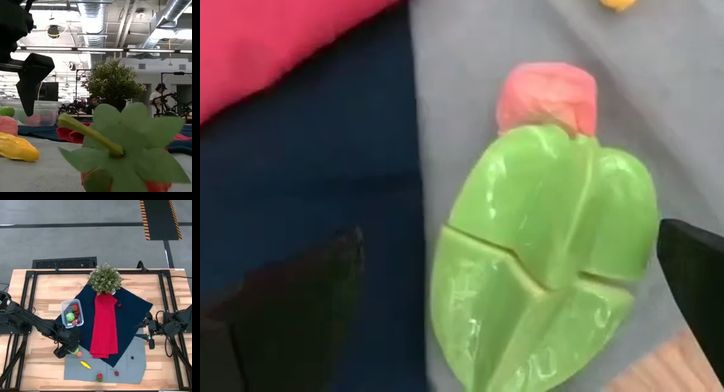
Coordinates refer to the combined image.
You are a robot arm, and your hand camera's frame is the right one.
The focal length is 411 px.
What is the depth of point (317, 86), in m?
0.147
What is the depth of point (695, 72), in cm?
14.0
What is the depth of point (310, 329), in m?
0.079
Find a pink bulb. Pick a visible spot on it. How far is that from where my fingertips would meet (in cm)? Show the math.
Where the fingertips would meet: pixel (509, 240), depth: about 11.0 cm
Pink bulb: pixel (547, 98), depth: about 12.1 cm
Ahead = object depth - fingertip depth = 12.1 - 11.0 = 1.1 cm
Right of the fingertips: about 1.2 cm
Down from the fingertips: about -4.0 cm
Distance = sqrt(ahead^2 + right^2 + down^2) = sqrt(1.1^2 + 1.2^2 + (-4.0)^2) = 4.3 cm
